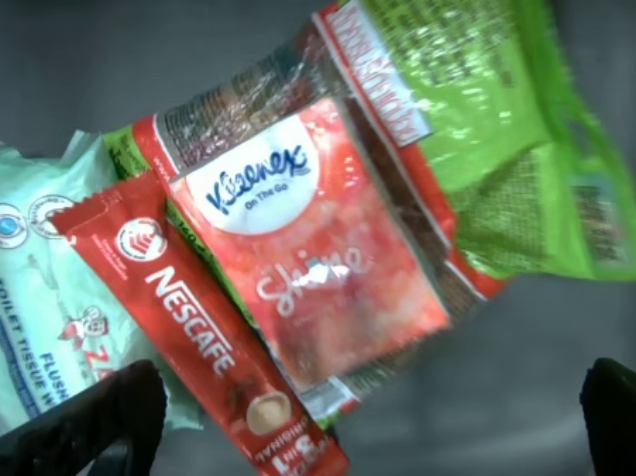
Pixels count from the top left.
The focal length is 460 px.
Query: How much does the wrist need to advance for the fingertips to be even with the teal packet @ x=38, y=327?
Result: About 4.8 cm along the axis.
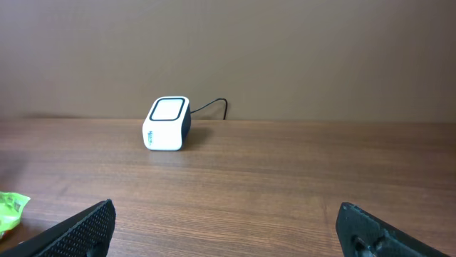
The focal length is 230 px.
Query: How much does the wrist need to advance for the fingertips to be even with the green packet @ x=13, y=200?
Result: About 17.3 cm along the axis.
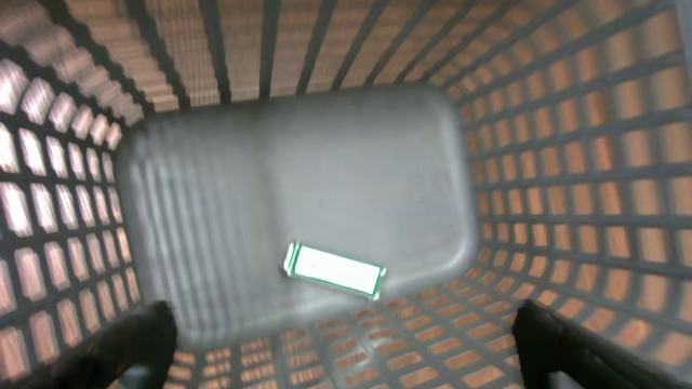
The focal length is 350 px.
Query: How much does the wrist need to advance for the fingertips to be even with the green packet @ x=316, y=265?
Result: About 22.1 cm along the axis.
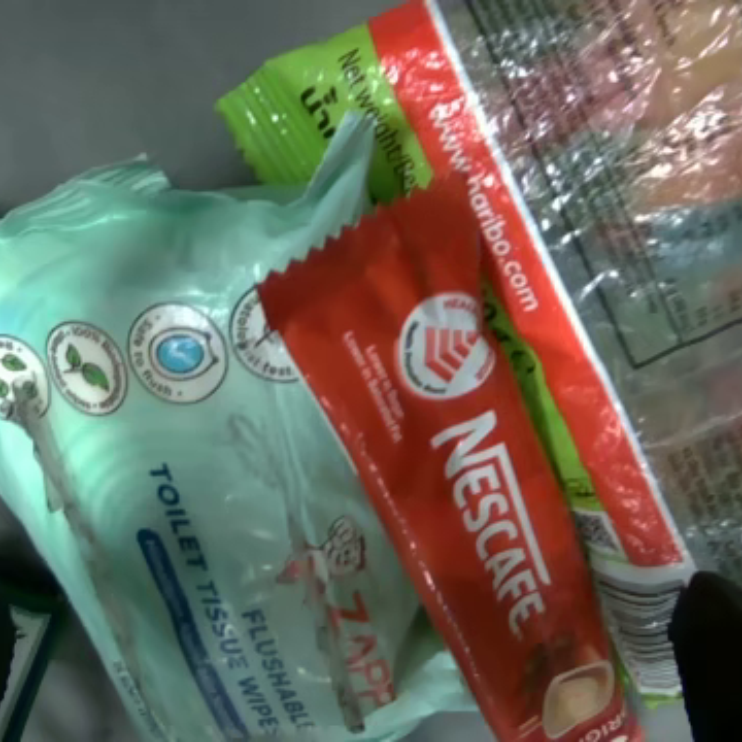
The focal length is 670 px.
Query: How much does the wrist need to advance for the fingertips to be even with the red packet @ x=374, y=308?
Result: About 1.2 cm along the axis.
